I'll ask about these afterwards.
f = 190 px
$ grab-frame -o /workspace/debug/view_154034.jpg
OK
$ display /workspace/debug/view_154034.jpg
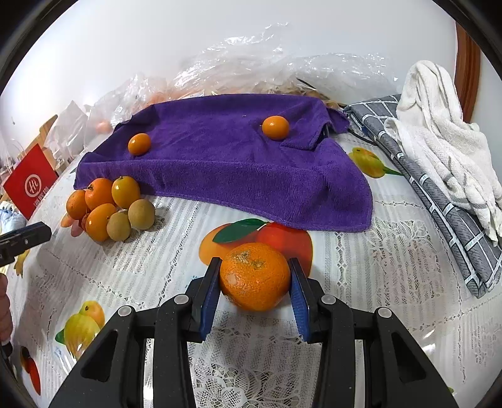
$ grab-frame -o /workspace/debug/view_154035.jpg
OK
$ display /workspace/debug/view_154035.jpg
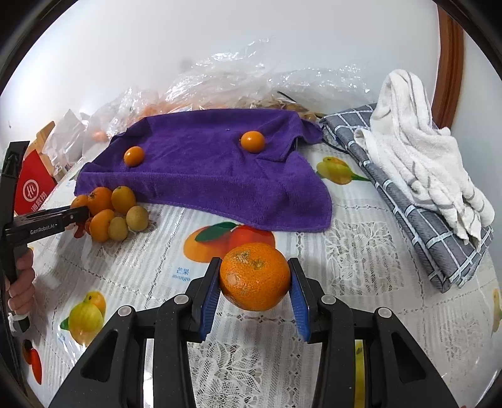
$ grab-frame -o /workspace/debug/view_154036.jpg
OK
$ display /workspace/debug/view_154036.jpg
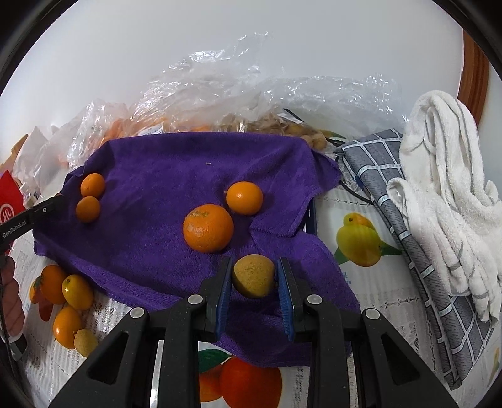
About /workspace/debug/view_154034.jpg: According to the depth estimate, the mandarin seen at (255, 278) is 9.3 centimeters from the camera.
